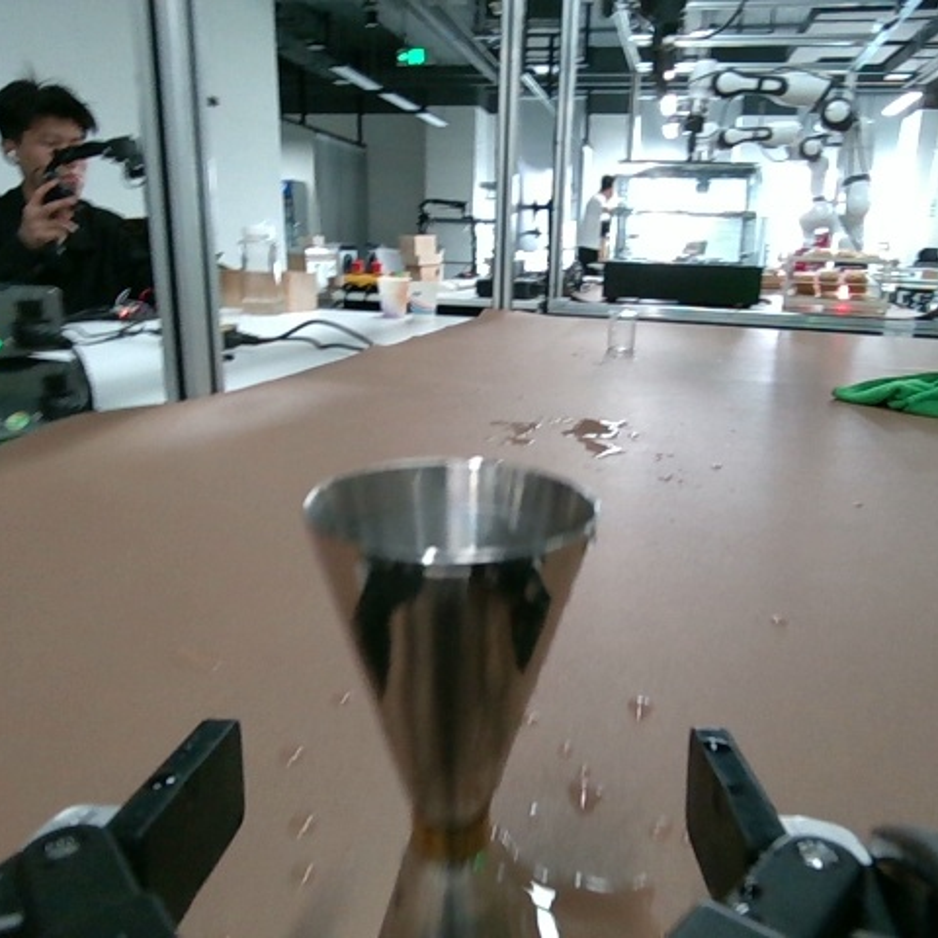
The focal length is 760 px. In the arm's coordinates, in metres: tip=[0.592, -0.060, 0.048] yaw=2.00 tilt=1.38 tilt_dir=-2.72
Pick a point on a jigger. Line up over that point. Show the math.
Jigger: at (415, 577)
Where the gripper would land: (466, 796)
Offset right in the image ≈ -0.007 m
Offset up in the image ≈ -0.021 m, ignoring height (the point only appears above the landing spot because of the viewpoint)
Image right, in the arm's axes = (cos(yaw), sin(yaw)) = (cos(2.00), sin(2.00)) = (-0.416, 0.909)
Image up, in the arm's axes = (-sin(yaw), cos(yaw)) = (-0.909, -0.416)
Move = offset right * image right + offset up * image up = -0.007 * (-0.416, 0.909) + (-0.021) * (-0.909, -0.416) = (0.022, 0.002) m
Goal = tip + move = (0.592, -0.060) + (0.022, 0.002) = (0.614, -0.058) m
Length of the move = sqrt(0.022^2 + 0.002^2) = 0.022 m
Lined up already (within 0.02 m)? 0.022 >= 0.02, so no
